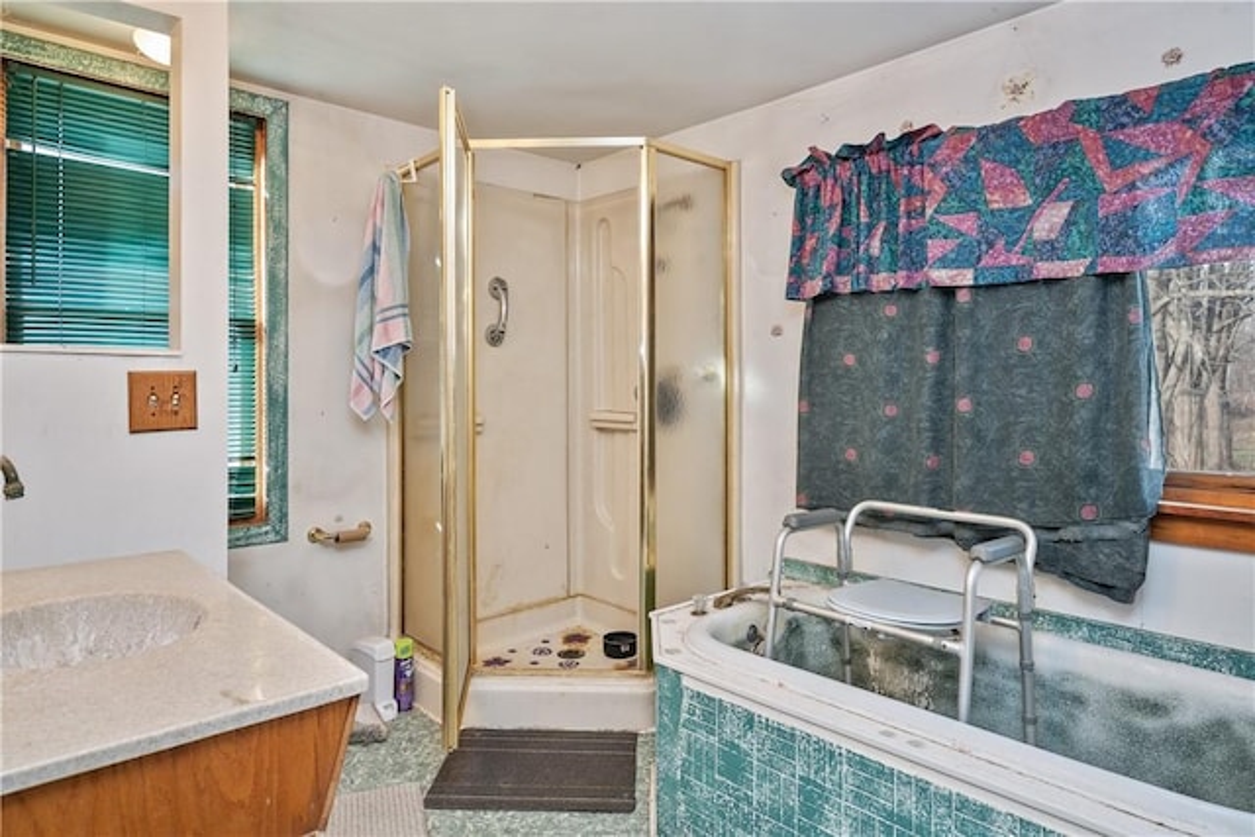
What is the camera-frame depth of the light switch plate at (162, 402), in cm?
164.6
